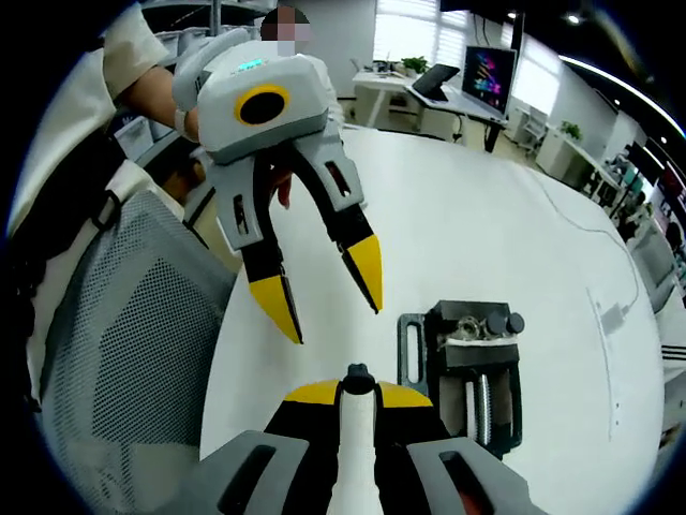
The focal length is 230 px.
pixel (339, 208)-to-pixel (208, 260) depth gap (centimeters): 8.6
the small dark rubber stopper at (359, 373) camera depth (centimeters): 11.9
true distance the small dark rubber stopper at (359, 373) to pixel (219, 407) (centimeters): 15.5
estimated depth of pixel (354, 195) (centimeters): 13.6
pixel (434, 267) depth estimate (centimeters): 26.1
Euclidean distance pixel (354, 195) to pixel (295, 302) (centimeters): 13.7
